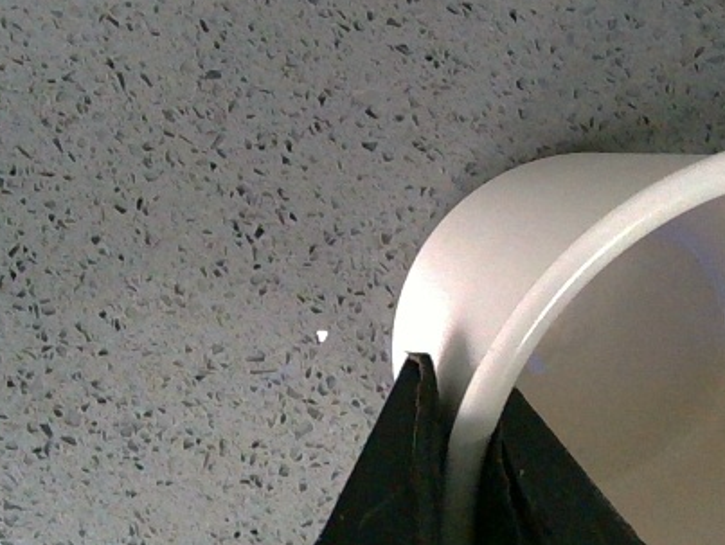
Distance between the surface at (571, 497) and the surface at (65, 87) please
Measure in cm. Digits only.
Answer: 13.3
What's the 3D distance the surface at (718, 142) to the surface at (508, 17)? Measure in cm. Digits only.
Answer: 6.0
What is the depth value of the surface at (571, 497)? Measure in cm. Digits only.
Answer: 7.3
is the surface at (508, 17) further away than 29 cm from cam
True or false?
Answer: false
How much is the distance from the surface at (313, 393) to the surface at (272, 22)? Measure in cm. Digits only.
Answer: 8.4
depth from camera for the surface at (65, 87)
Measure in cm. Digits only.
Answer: 15.3
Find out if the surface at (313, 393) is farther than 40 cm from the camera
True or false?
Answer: false
